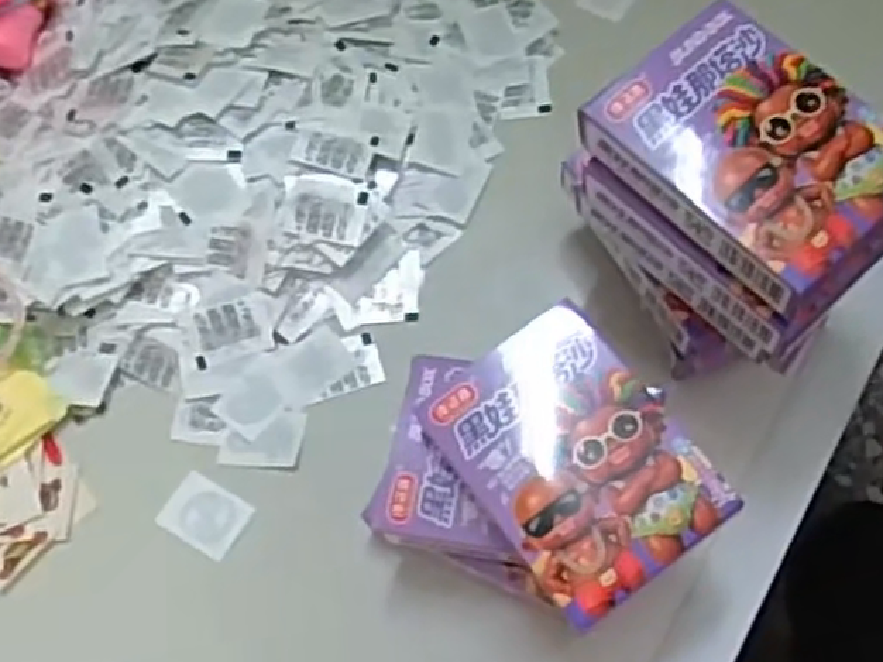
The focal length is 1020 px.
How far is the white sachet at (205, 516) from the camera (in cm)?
38.7
